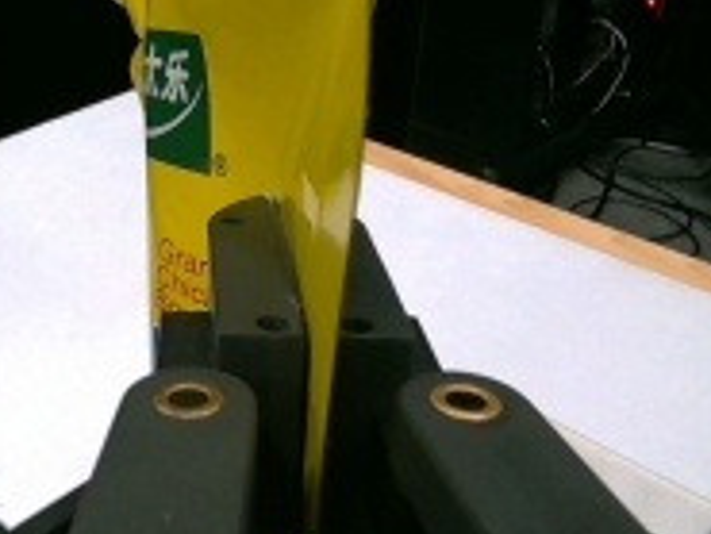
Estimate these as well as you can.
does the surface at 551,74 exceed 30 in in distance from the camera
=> Yes.
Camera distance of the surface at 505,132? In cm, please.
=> ~166.4 cm.
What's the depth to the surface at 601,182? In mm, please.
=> ~1858 mm.
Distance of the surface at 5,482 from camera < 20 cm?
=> No.
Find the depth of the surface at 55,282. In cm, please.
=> ~46.8 cm.
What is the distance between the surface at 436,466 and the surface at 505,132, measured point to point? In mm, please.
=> ~1642 mm.
